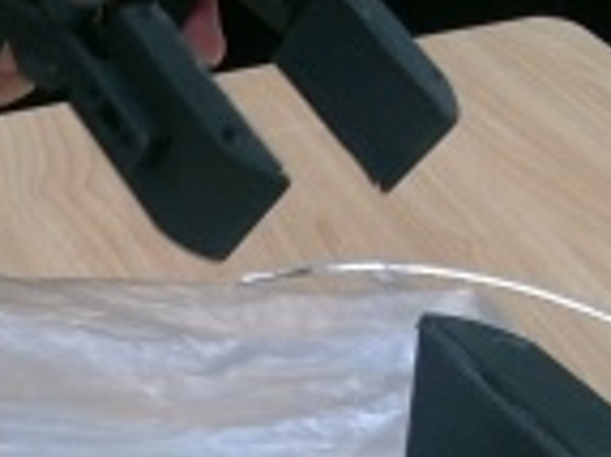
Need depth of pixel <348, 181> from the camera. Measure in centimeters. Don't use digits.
Fifty-two centimetres
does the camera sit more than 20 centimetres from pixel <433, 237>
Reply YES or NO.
YES
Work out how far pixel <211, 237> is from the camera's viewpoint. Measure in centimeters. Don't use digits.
Fifteen centimetres
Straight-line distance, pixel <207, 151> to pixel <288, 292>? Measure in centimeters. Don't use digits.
Twenty-nine centimetres
